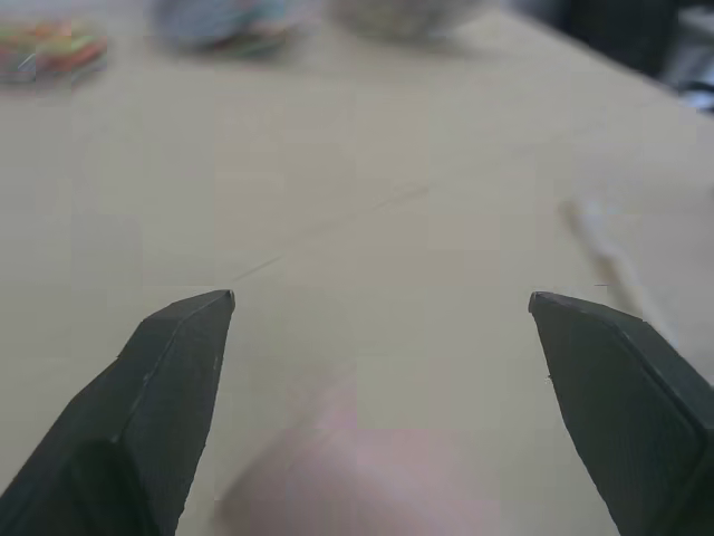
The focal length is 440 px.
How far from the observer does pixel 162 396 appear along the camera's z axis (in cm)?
6.5

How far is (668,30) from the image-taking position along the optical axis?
2.842 ft

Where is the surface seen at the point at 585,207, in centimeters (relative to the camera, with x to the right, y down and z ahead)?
(18.5, -5.1, 35.4)

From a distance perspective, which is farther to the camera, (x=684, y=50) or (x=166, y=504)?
(x=684, y=50)

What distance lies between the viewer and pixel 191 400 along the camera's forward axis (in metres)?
0.07

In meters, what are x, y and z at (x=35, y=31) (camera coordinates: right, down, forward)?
(-0.288, -0.213, 0.389)

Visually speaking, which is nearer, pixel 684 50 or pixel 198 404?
pixel 198 404

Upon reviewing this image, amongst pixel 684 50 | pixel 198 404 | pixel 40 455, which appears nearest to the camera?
pixel 40 455

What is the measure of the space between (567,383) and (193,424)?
70 mm

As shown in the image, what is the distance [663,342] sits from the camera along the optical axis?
0.07 m

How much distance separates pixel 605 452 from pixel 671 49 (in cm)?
112.1

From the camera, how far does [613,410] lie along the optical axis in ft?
0.23

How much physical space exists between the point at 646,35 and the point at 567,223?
31.55 inches

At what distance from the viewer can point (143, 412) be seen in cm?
6.0

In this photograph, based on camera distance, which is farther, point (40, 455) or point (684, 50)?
point (684, 50)

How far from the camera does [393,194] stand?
334mm

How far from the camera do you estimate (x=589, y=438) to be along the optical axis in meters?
0.08

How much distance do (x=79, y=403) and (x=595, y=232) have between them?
354mm

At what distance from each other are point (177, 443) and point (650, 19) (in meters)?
1.12

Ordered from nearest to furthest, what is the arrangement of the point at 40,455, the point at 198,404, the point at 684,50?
the point at 40,455 < the point at 198,404 < the point at 684,50

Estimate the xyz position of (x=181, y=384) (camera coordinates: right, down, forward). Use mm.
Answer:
(-28, 19, 71)

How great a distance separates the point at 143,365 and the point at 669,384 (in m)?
0.08

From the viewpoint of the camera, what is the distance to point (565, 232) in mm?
330
